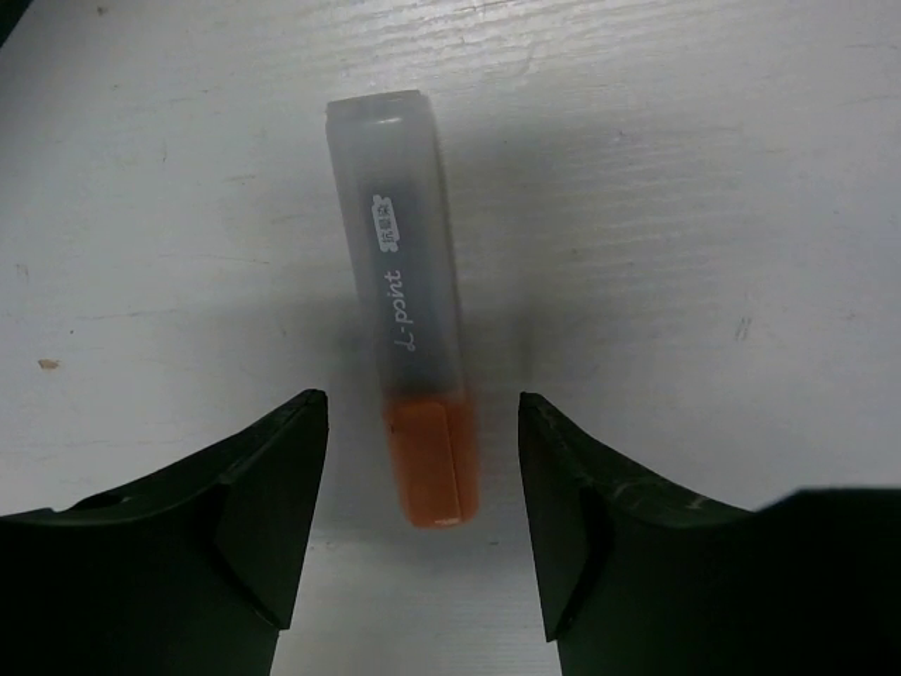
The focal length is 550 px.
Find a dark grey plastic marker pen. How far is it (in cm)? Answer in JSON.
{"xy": [408, 303], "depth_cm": 13.4}
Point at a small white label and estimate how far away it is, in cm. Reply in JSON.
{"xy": [383, 223], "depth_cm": 12.7}
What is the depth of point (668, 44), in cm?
11.9
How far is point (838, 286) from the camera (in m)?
0.136
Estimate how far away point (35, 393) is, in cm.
17.3
